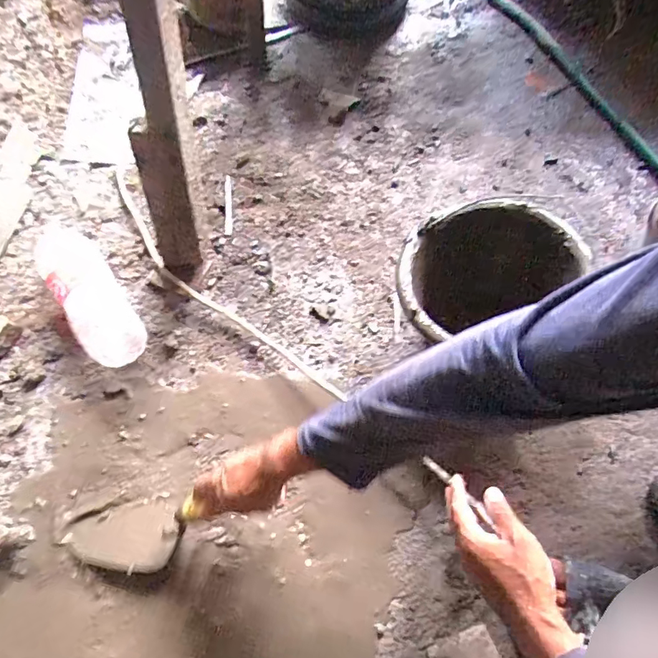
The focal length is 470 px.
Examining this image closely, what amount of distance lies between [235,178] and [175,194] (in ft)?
0.935

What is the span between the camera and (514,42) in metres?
1.029

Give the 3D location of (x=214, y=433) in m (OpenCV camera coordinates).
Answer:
(-0.174, 0.159, 0.712)

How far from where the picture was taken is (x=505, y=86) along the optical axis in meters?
0.976

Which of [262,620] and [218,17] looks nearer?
[262,620]

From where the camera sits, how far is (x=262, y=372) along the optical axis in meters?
0.744

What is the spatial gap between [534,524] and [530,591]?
0.196 m

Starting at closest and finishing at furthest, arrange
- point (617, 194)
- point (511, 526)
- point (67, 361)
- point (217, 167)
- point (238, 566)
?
point (511, 526), point (238, 566), point (67, 361), point (617, 194), point (217, 167)

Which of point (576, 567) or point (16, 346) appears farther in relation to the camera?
point (16, 346)

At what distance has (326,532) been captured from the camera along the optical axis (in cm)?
64.2

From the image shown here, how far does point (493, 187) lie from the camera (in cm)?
87.5

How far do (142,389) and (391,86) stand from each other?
0.825 m

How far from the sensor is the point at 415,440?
418 mm

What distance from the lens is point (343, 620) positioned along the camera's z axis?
0.592 meters

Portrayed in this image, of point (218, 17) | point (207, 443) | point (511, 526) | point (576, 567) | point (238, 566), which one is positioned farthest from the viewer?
point (218, 17)

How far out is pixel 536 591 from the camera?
447mm

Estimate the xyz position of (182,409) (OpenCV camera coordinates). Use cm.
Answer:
(-22.9, 12.5, 73.2)

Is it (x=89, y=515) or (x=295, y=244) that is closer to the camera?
(x=89, y=515)

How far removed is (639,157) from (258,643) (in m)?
1.048

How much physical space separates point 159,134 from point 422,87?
64.8 centimetres

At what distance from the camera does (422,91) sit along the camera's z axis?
100.7cm

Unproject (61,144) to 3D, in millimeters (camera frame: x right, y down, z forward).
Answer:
(-566, -391, 996)

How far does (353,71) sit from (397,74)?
9.9cm
